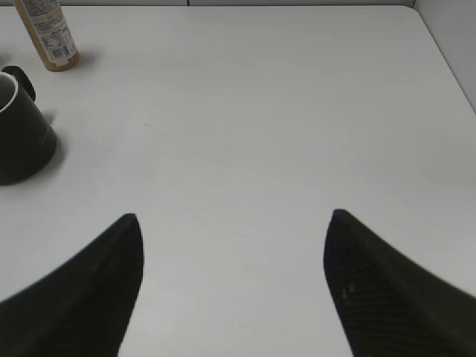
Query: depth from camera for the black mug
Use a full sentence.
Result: The black mug is at a depth of 37.6 centimeters.
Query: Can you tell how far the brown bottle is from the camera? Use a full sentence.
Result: The brown bottle is at a depth of 47.4 centimeters.
